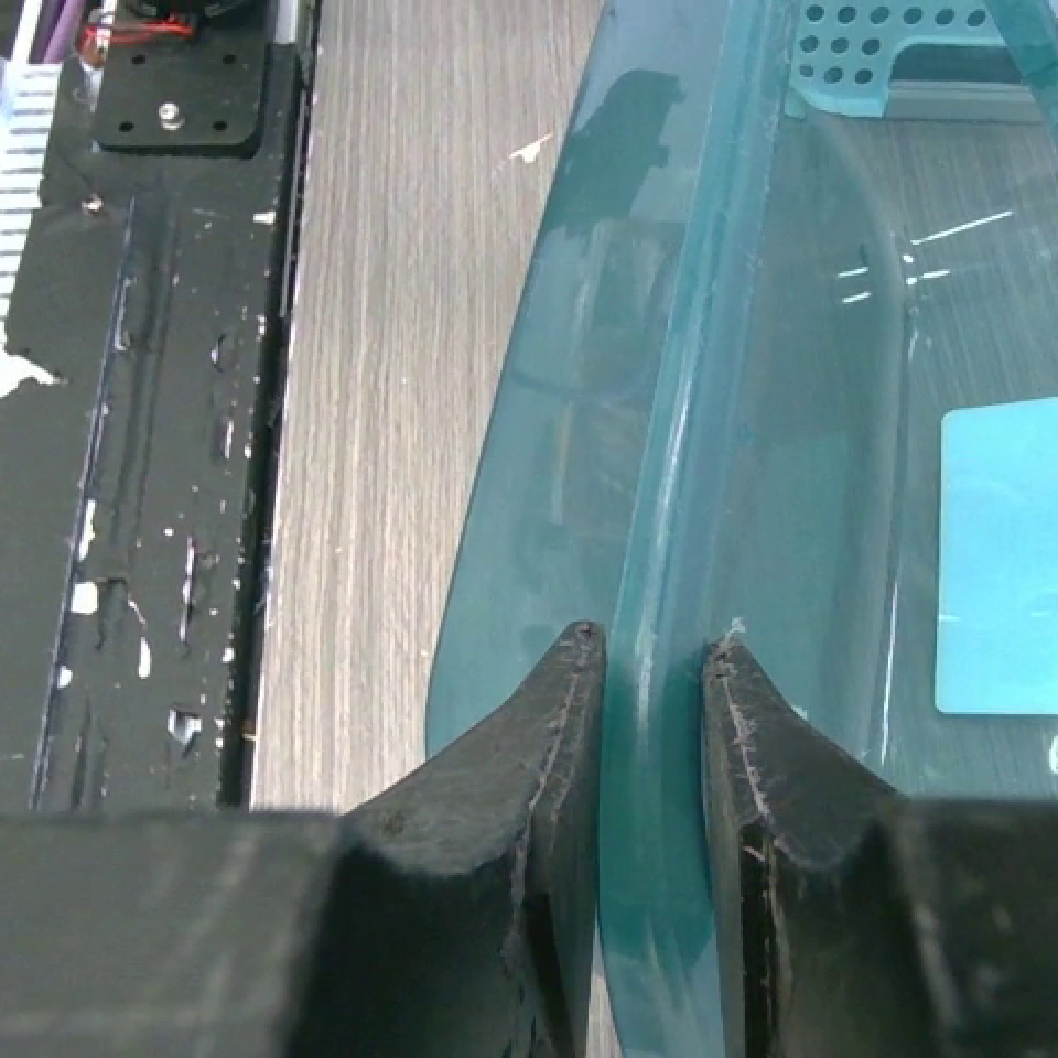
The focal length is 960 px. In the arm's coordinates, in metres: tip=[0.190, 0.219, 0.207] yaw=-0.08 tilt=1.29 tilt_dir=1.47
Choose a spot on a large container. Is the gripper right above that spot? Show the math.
Large container: at (922, 541)
Where the gripper would land: (654, 656)
Error right in the picture ≈ 0.115 m
Error up in the picture ≈ 0.103 m
Picture right, in the arm's axes = (cos(yaw), sin(yaw)) = (cos(-0.08), sin(-0.08)) = (0.997, -0.080)
Picture up, in the arm's axes = (-sin(yaw), cos(yaw)) = (0.080, 0.997)
Move = error right · picture right + error up · picture up = 0.115 · (0.997, -0.080) + 0.103 · (0.080, 0.997) = (0.123, 0.093) m
New position = tip + move = (0.190, 0.219) + (0.123, 0.093) = (0.313, 0.312) m
Distance to move = √(0.123² + 0.093²) = 0.154 m
Lined up (within 0.02 m)? 0.154 ≥ 0.02, so no
